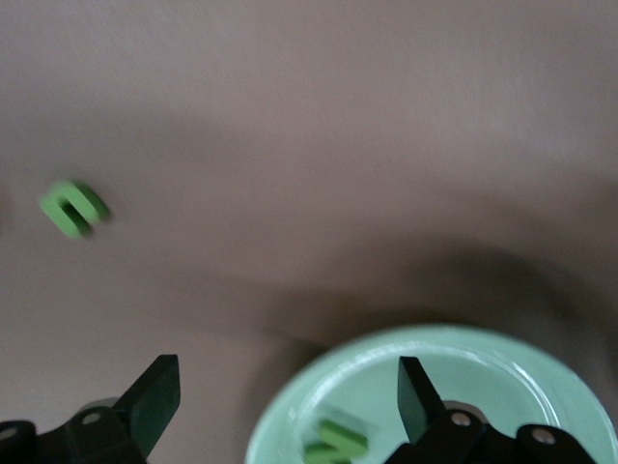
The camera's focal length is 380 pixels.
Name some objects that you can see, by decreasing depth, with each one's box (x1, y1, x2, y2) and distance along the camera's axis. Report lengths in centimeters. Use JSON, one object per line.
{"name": "light green plate", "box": [245, 326, 618, 464], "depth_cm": 20.6}
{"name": "green letter", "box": [40, 182, 109, 239], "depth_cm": 19.4}

